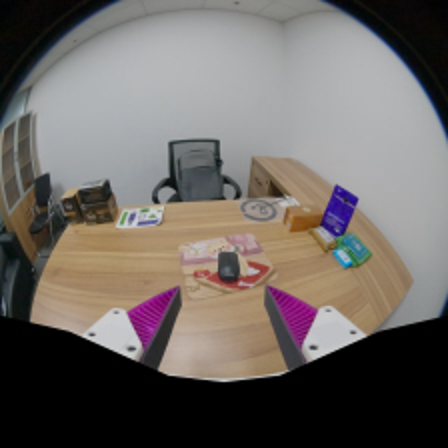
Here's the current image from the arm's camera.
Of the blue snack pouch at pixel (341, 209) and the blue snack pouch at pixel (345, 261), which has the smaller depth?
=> the blue snack pouch at pixel (345, 261)
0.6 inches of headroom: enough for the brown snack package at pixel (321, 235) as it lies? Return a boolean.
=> false
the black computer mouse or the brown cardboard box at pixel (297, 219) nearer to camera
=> the black computer mouse
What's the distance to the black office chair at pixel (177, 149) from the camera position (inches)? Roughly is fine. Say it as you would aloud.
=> fifty inches
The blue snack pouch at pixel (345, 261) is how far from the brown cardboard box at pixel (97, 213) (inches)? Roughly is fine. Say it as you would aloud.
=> thirty-eight inches
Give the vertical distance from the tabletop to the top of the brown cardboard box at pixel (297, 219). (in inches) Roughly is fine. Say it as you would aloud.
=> three inches
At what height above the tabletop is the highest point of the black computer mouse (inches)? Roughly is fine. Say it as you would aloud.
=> one inch
